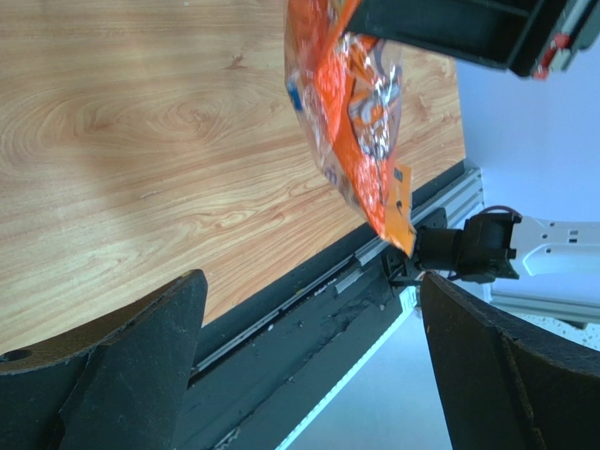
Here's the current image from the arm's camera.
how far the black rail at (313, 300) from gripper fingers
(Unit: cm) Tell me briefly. 30 centimetres.
